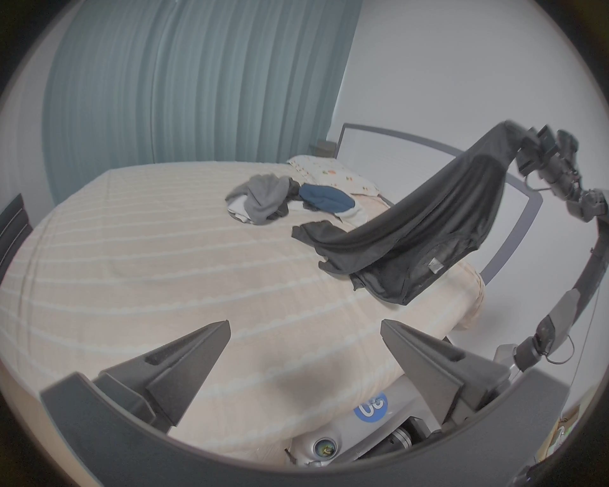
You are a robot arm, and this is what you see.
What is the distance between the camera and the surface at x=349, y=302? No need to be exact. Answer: 34 centimeters
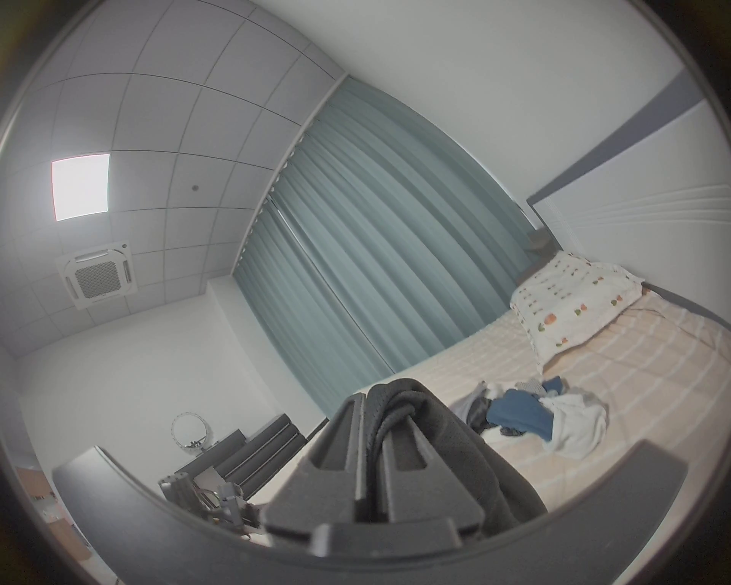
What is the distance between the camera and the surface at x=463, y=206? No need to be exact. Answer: 128 centimeters
